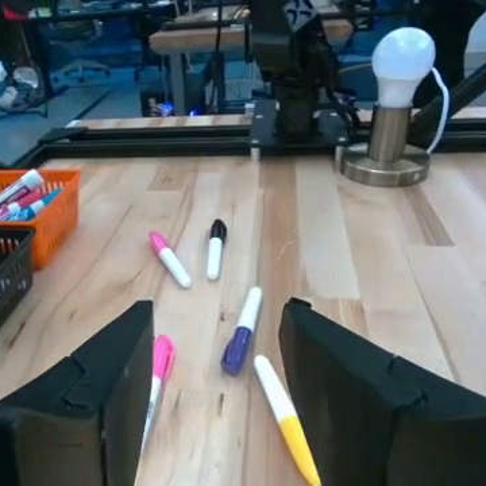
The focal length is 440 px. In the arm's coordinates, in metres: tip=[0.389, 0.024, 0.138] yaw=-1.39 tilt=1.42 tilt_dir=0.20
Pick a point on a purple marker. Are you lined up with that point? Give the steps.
Purple marker: at (240, 331)
Where the gripper would land if it went straight down: below the picture
Offset right in the picture ≈ 0.014 m
Offset up in the picture ≈ 0.146 m
Picture right, in the arm's axes = (cos(yaw), sin(yaw)) = (cos(-1.39), sin(-1.39)) = (0.180, -0.984)
Picture up, in the arm's axes = (-sin(yaw), cos(yaw)) = (0.984, 0.180)
Move = offset right × picture right + offset up × picture up = 0.014 × (0.180, -0.984) + 0.146 × (0.984, 0.180) = (0.146, 0.013) m
Goal = tip + move = (0.389, 0.024) + (0.146, 0.013) = (0.535, 0.037) m
Distance to move = √(0.146² + 0.013²) = 0.147 m
Lined up (within 0.02 m)? 0.147 ≥ 0.02, so no
